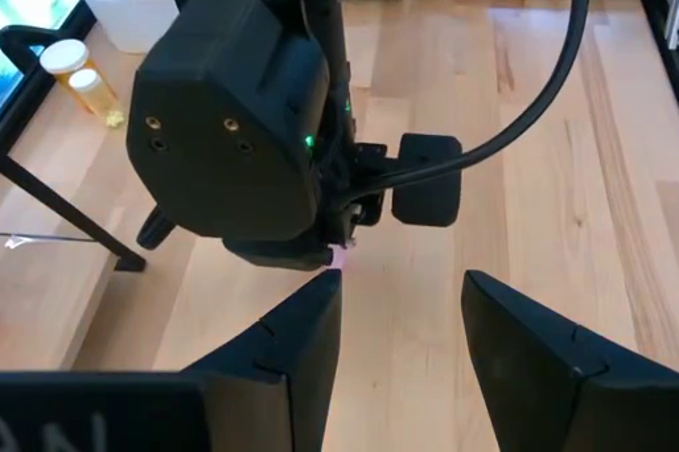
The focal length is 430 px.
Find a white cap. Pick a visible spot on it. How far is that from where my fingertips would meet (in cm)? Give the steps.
Where the fingertips would meet: pixel (404, 293), depth ≈ 11.0 cm
White cap: pixel (65, 54), depth ≈ 43.9 cm
Ahead = object depth - fingertip depth = 43.9 - 11.0 = 32.9 cm
Right of the fingertips ≈ -32.1 cm
Down from the fingertips ≈ -18.9 cm
Total distance = sqrt(ahead^2 + right^2 + down^2) = sqrt(32.9^2 + (-32.1)^2 + (-18.9)^2) = 49.7 cm
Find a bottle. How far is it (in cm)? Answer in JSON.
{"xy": [89, 86], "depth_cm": 42.6}
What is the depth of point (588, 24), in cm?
53.0
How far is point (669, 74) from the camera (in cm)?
48.6
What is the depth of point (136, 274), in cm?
38.2
